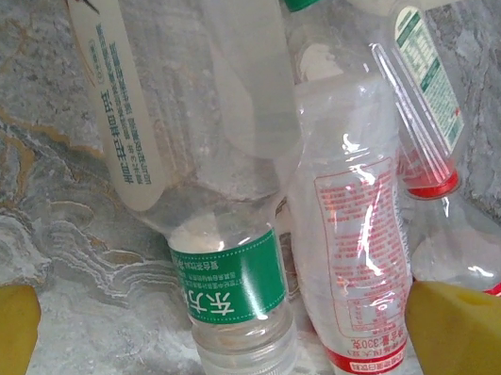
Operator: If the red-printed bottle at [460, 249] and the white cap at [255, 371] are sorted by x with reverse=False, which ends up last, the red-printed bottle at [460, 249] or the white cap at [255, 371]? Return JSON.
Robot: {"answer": "the red-printed bottle"}
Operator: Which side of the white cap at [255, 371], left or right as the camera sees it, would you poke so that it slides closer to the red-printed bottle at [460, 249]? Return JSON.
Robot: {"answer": "left"}
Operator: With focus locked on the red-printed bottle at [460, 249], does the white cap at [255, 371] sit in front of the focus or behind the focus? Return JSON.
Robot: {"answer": "in front of the focus"}
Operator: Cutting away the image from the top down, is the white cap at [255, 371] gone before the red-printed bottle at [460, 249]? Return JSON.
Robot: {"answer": "no"}
